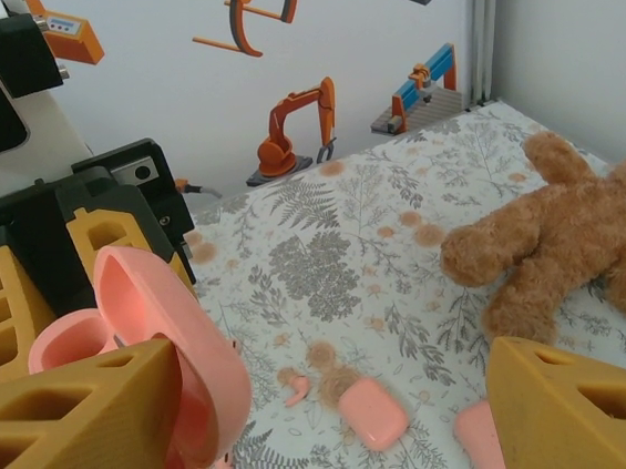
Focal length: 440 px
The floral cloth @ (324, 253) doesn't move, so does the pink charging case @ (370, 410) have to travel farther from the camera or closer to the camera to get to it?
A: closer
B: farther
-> B
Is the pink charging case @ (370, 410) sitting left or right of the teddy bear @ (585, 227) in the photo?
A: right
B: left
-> B
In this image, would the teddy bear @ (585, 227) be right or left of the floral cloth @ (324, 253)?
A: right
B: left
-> A
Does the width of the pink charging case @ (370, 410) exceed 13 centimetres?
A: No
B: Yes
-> A
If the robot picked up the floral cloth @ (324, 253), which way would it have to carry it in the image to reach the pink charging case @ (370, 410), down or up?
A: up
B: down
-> B
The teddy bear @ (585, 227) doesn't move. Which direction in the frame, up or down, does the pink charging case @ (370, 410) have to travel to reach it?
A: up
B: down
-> A
